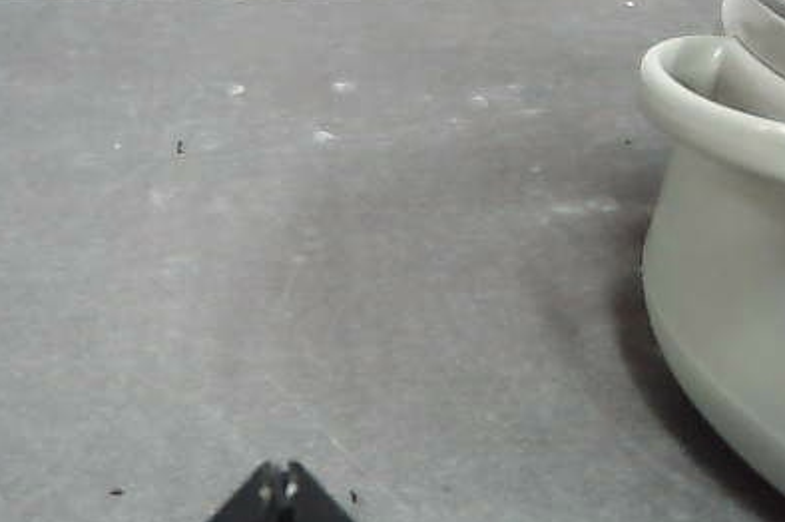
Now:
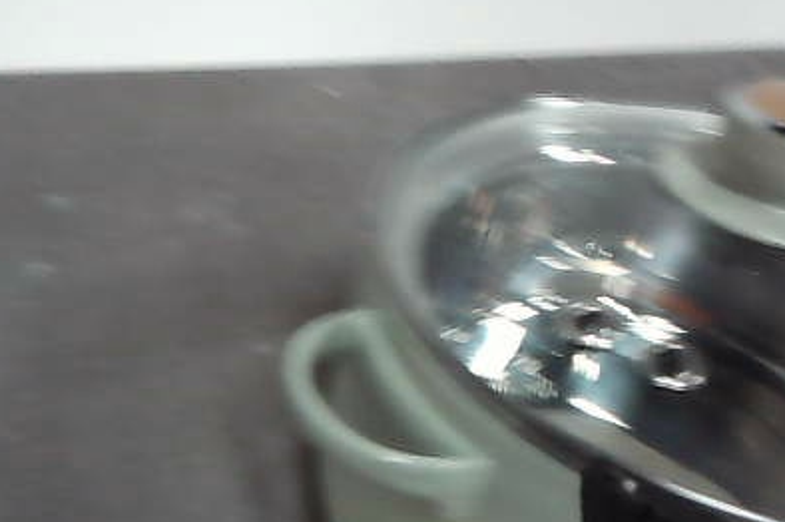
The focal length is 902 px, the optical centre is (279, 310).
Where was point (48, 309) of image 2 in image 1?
[334, 166]
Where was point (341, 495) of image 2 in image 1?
[681, 294]
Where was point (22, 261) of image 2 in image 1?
[309, 128]
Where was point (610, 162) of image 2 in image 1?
out of view
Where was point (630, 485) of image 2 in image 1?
on the gripper
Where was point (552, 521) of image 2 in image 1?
out of view
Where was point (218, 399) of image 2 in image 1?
[513, 248]
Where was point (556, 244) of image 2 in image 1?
out of view
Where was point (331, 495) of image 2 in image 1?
[664, 302]
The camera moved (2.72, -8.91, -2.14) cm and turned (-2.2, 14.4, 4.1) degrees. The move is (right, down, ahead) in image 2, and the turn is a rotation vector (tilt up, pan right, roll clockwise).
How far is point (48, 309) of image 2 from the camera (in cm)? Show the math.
In image 1: (334, 166)
Lens distortion: small
Corrected for the turn = (334, 166) rotated by (2.2, -14.4, -4.1) degrees = (93, 132)
Disparity in y = 132 − 309 = -177 px
Pixels from centre = 132 − 310 = -178 px
Depth = (focal length × move down − pixels from centre × move ahead) ÷ disparity = (902 × (-8.91) − (-178) × (-2.14)) ÷ (-177) = (-8036.82 − 380.92) ÷ (-177) = -8417.74 ÷ (-177) = 47.6 cm
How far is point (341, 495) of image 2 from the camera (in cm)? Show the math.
In image 1: (681, 294)
Lens distortion: small
Corrected for the turn = (681, 294) rotated by (2.2, -14.4, -4.1) degrees = (429, 243)
Disparity in y = 243 − 495 = -252 px
Pixels from centre = 243 − 310 = -67 px
Depth = (focal length × move down − pixels from centre × move ahead) ÷ disparity = (902 × (-8.91) − (-67) × (-2.14)) ÷ (-252) = (-8036.82 − 143.38) ÷ (-252) = -8180.2 ÷ (-252) = 32.5 cm
